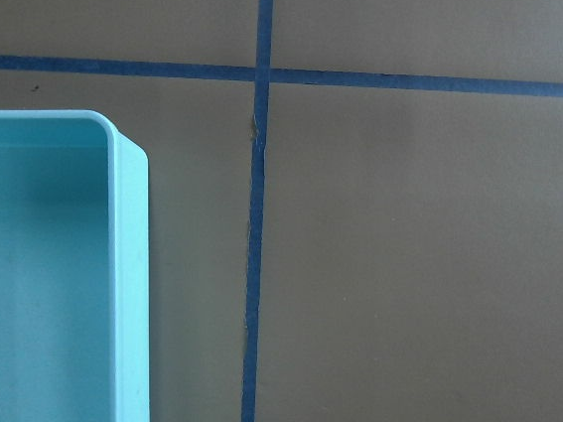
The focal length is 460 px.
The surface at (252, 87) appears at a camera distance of 33.0 centimeters.
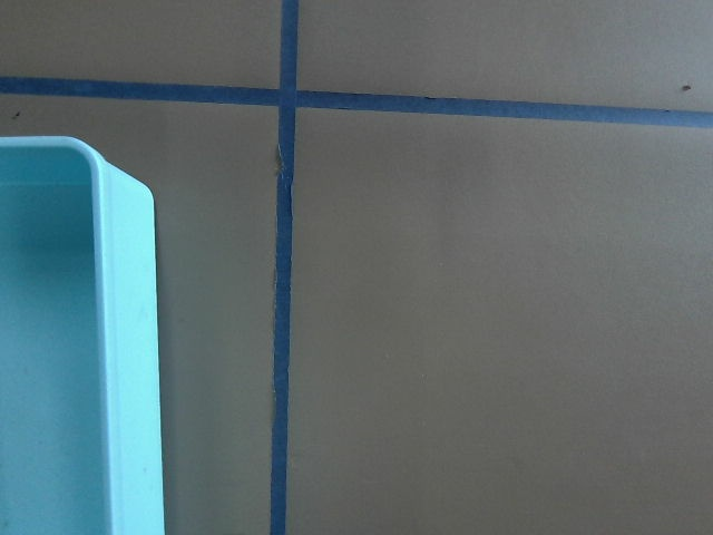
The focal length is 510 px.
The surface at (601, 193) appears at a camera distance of 33.9 centimeters.
